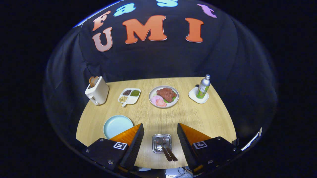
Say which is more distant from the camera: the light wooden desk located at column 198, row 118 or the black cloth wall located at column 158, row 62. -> Looks like the black cloth wall.
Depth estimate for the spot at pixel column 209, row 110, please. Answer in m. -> Looks like 0.447 m.
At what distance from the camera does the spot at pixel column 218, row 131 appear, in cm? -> Roughly 31.9 cm.
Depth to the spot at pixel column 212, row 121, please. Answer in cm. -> The spot at pixel column 212, row 121 sits about 37.9 cm away.
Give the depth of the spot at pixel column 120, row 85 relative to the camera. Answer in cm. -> About 76.3 cm from the camera.
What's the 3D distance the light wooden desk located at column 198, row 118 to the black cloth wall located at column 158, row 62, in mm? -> That's roughly 627 mm.
